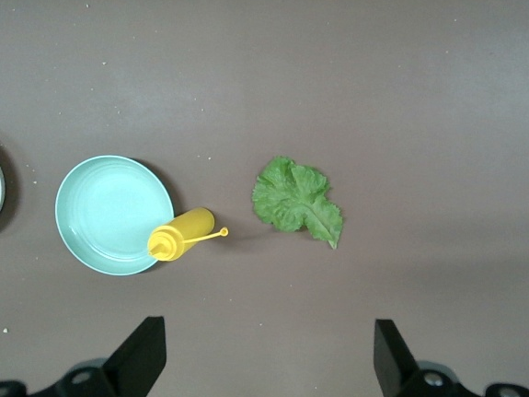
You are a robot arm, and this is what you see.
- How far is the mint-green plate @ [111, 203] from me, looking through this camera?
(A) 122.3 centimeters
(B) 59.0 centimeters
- B
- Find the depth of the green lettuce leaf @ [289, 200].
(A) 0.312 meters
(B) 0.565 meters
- B
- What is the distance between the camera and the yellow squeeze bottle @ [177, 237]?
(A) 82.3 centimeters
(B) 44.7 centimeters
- B
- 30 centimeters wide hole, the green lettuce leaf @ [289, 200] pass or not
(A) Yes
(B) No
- A
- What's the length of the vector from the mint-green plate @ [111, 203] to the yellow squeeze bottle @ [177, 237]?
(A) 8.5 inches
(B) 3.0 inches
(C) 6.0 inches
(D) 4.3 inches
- A
